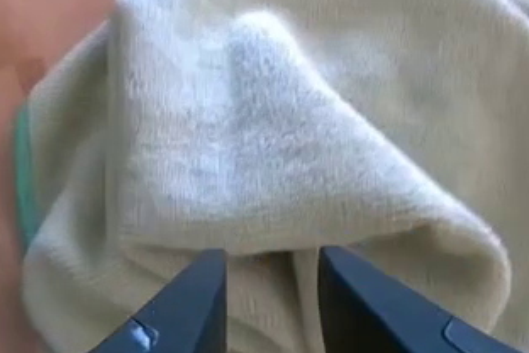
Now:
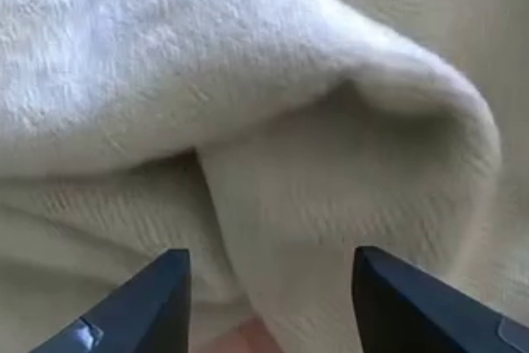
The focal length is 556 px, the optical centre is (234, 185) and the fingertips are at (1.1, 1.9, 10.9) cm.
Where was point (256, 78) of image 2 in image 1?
[366, 213]
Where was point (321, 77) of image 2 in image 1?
[410, 220]
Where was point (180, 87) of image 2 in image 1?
[310, 208]
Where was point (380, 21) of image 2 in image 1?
[445, 188]
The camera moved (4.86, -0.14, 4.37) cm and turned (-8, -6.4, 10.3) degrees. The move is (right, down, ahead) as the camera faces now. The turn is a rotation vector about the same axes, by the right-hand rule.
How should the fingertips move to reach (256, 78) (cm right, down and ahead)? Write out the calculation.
Same point in image 1: (366, 213)
Lens distortion: small
With the camera's turn undone = (366, 213) rotated by (8, 6.4, -10.3) degrees = (430, 104)
Shift in x = 430 - 256 = 174 px
Pixels from centre = 430 - 234 = 196 px
Depth = (focal length × move right - pixels from centre × move ahead) / shift = (556 × 4.86 - 196 × 4.37) / 174 = (2702.16 - 856.52) / 174 = 1845.64 / 174 = 10.6 cm
Right of the camera = (x - centre x) × depth / focal length = (256 - 234) × 10.6 / 556 = 0.4 cm
Down from the camera = (y - centre y) × depth / focal length = (78 - 185) × 10.6 / 556 = -2.0 cm
From the fingertips = (right, down, depth) - fingertips = (0.4, -2.0, 10.6) - (1.1, 1.9, 10.9) = (-0.7, -3.9, -0.3) cm
Between the fingers? no
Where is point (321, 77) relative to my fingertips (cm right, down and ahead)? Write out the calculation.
Same point in image 1: (410, 220)
Lens distortion: small
With the camera's turn undone = (410, 220) rotated by (8, 6.4, -10.3) degrees = (479, 103)
Shift in x = 479 - 321 = 158 px
Pixels from centre = 479 - 234 = 245 px
Depth = (focal length × move right - pixels from centre × move ahead) / shift = (556 × 4.86 - 245 × 4.37) / 158 = (2702.16 - 1070.65) / 158 = 1631.51 / 158 = 10.3 cm
Right of the camera = (x - centre x) × depth / focal length = (321 - 234) × 10.3 / 556 = 1.6 cm
Down from the camera = (y - centre y) × depth / focal length = (77 - 185) × 10.3 / 556 = -2.0 cm
From the fingertips = (right, down, depth) - fingertips = (1.6, -2.0, 10.3) - (1.1, 1.9, 10.9) = (0.5, -3.9, -0.6) cm
Between the fingers? no
